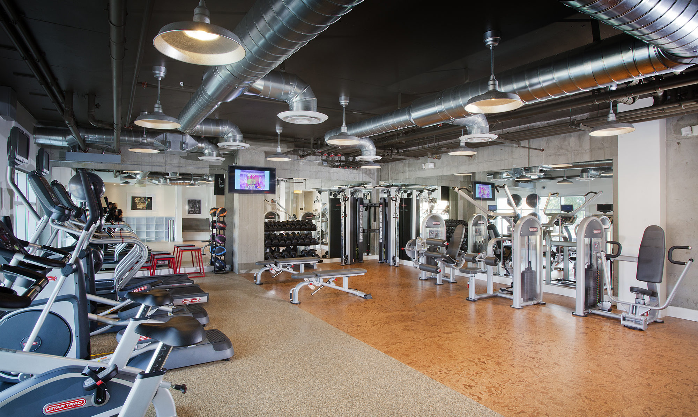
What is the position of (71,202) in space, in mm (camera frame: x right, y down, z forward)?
(-2637, -60, 3588)

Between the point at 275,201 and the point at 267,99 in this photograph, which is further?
the point at 275,201

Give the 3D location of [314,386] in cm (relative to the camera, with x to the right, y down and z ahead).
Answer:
(-31, 158, 334)

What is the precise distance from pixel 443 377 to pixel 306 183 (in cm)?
1055

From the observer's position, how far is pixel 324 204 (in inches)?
487

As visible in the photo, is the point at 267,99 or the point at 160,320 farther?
the point at 267,99

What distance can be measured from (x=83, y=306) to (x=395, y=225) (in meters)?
8.83

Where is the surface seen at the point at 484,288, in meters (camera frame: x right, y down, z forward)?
(2.88, 1.70, 8.02)

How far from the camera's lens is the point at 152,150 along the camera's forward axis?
7.49 m

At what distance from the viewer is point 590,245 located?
593cm

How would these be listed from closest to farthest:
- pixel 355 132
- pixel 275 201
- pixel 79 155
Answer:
pixel 355 132
pixel 79 155
pixel 275 201

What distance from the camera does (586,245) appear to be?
232 inches

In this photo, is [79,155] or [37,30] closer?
[37,30]

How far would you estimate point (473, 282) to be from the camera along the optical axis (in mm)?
6727

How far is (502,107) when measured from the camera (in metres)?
4.09

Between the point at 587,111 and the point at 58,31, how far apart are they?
7.75 meters

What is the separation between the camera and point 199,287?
21.2ft

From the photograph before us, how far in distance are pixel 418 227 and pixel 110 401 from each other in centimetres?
965

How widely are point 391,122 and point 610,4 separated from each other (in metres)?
3.77

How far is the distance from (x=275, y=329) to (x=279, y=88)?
3.10 m

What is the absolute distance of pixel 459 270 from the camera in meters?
7.64

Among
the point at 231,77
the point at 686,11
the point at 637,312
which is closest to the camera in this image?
the point at 686,11

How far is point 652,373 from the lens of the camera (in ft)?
12.3
